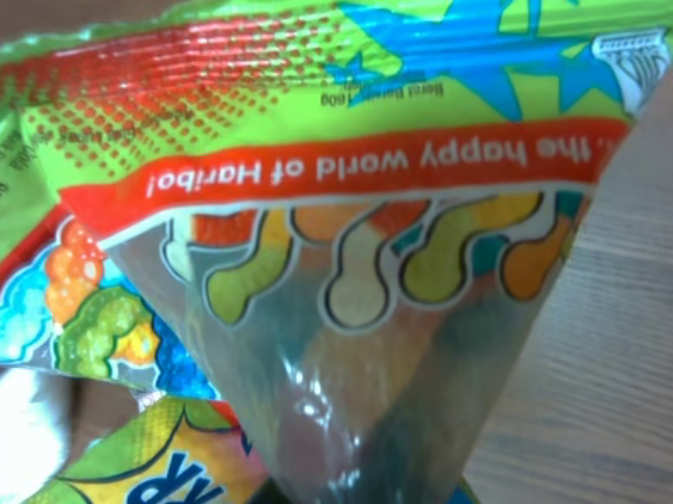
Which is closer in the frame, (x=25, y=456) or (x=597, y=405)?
(x=597, y=405)

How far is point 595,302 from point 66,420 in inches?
14.33

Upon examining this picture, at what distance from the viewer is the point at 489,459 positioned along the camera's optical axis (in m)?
0.26

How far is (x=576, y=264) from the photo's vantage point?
9.86 inches

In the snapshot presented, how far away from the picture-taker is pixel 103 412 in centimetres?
33.6

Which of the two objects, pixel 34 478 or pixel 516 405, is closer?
pixel 516 405

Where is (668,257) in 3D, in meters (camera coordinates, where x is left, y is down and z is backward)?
(-0.180, 0.003, -0.236)

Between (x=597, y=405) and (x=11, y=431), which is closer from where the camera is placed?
(x=597, y=405)

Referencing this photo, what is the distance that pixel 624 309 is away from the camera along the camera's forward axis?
0.24 m

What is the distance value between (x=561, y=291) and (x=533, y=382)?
0.05 m

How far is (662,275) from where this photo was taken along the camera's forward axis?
0.24 m

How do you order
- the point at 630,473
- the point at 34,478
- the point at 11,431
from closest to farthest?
the point at 630,473
the point at 11,431
the point at 34,478

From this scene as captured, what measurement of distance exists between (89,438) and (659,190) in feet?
1.33

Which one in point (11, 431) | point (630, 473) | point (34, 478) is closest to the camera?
point (630, 473)

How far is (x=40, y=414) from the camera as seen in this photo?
1.029 feet

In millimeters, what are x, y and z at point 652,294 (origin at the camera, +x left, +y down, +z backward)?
(-172, 23, -237)

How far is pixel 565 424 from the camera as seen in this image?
24.5cm

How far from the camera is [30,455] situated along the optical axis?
32.2 cm

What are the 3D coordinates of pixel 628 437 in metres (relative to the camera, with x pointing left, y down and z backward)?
(-0.157, 0.100, -0.235)

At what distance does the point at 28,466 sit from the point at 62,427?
1.19 inches

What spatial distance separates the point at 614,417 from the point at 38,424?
0.36 meters

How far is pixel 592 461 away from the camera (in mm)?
239

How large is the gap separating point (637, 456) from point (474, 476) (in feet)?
0.28
